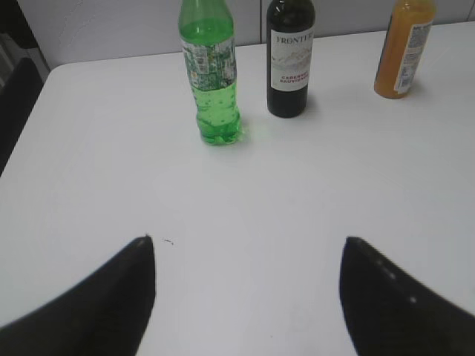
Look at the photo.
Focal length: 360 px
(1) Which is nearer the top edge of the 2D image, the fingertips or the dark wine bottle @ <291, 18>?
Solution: The dark wine bottle @ <291, 18> is nearer the top of the 2D image than the fingertips.
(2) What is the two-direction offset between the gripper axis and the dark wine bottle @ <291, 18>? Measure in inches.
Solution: In the end effector's frame, pointing the fingers straight at the dark wine bottle @ <291, 18> calls for a shift of 2.2 in right and 3.4 in up.
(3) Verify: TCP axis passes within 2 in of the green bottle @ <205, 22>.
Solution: No
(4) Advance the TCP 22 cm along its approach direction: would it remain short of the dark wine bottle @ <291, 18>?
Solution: Yes
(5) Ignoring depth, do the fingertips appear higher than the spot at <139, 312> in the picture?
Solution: Yes.
